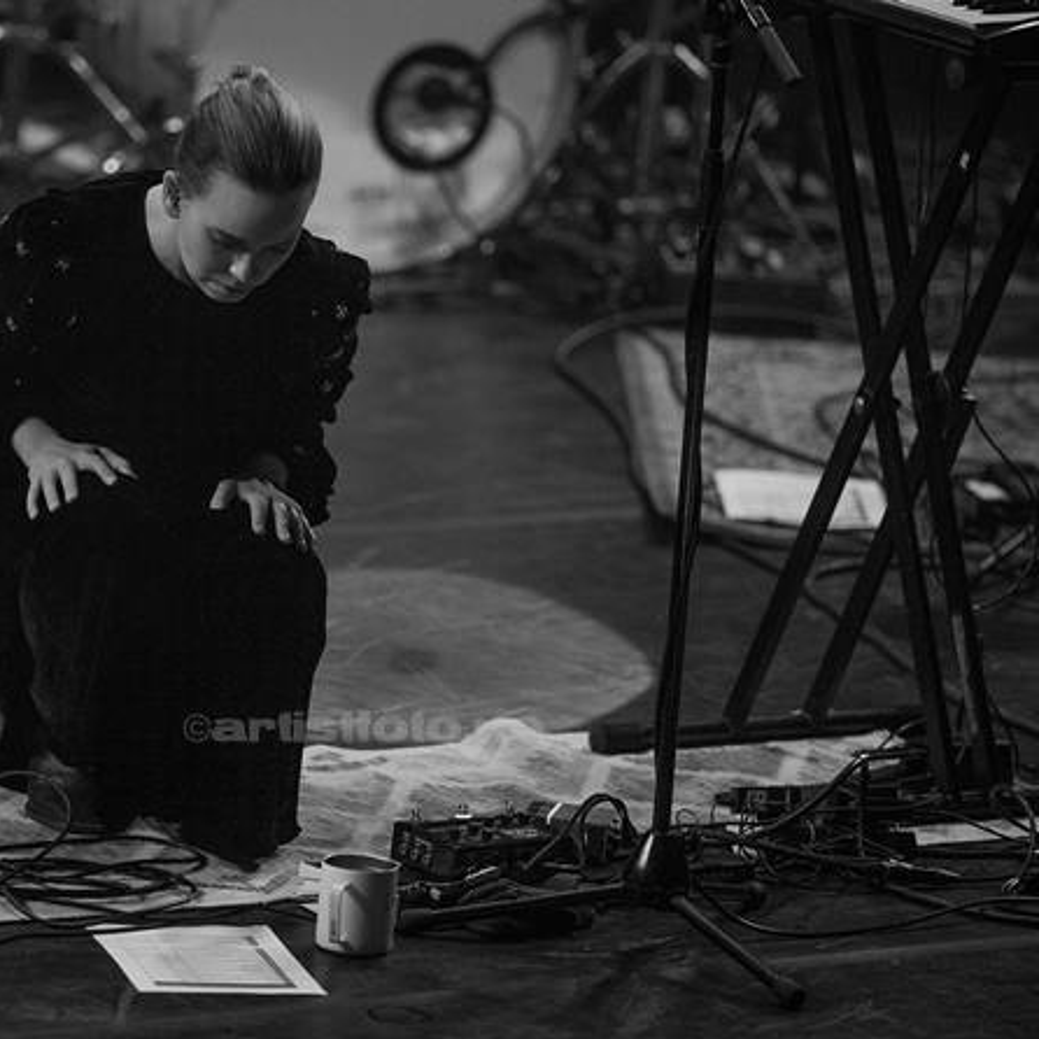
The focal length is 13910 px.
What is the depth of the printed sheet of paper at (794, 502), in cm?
1773.6
